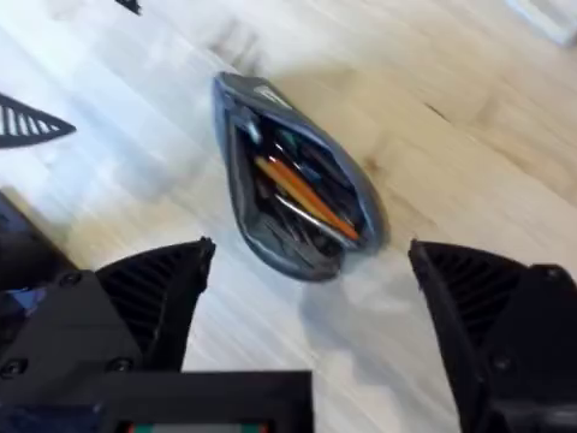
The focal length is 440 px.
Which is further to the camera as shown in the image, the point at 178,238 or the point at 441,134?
the point at 178,238

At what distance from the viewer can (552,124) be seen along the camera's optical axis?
419 millimetres

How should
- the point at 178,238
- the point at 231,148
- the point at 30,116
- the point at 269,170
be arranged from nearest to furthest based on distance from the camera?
the point at 30,116, the point at 231,148, the point at 269,170, the point at 178,238

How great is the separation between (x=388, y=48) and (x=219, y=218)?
25.7 cm

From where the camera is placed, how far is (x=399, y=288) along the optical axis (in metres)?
0.439

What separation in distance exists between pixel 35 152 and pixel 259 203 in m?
0.314

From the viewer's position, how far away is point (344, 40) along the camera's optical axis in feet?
1.547

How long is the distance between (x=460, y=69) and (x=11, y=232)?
50.9 centimetres

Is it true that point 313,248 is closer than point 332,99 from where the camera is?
Yes

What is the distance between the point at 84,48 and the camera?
54.1 centimetres

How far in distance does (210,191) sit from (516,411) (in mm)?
424

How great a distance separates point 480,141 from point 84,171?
442 mm

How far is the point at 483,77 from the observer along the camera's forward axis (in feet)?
1.432

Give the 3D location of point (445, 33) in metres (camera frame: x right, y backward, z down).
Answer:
(0.163, -0.448, -0.191)

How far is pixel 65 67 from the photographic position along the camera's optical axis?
0.545 meters

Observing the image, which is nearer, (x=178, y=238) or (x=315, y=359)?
(x=315, y=359)

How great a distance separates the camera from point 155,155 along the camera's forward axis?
50.9 centimetres

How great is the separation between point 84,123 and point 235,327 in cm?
30.1

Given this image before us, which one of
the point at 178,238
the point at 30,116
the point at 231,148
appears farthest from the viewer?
the point at 178,238

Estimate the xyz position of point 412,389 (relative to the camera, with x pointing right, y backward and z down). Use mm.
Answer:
(122, -429, 169)

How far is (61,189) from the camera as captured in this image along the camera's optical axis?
1.745 ft

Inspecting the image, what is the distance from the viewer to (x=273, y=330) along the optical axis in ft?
1.520

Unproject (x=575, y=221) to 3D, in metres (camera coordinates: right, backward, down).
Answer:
(0.274, -0.409, 0.005)
